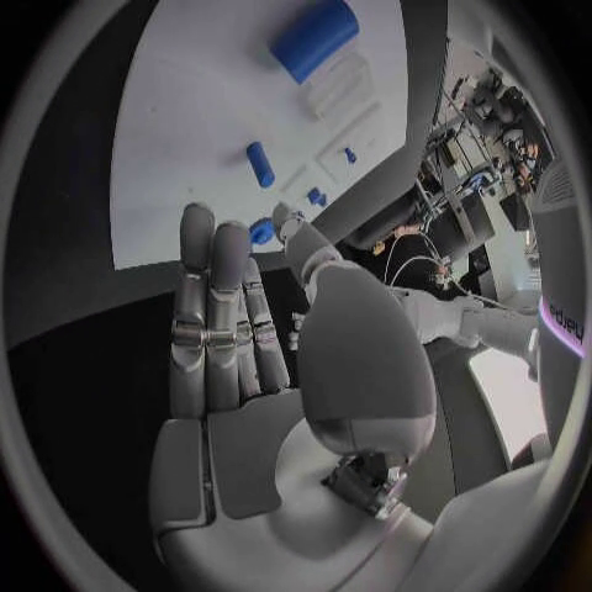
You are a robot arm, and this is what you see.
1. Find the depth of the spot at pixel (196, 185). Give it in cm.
15 cm, roughly.
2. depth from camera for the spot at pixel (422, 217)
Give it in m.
Approximately 1.14 m.
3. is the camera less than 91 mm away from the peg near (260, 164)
no
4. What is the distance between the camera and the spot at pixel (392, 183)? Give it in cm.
I'd estimate 42 cm.
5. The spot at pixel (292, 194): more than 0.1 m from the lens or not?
yes
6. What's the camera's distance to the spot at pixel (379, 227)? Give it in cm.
It's 135 cm away.
